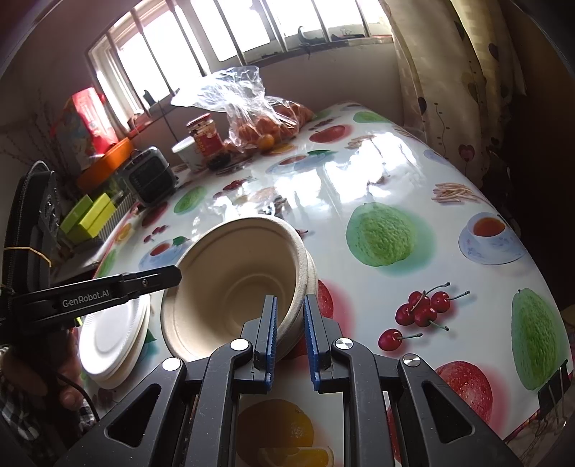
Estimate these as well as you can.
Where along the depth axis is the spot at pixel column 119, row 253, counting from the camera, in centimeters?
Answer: 39.9 centimeters.
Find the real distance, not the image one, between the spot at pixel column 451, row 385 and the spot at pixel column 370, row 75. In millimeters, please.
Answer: 775 millimeters.
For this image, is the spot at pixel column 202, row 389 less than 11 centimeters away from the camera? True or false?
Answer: True.
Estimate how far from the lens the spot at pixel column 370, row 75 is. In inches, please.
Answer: 20.3 inches.
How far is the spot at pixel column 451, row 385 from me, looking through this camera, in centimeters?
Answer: 9.7 centimeters.
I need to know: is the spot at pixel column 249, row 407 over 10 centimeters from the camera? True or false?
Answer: True.
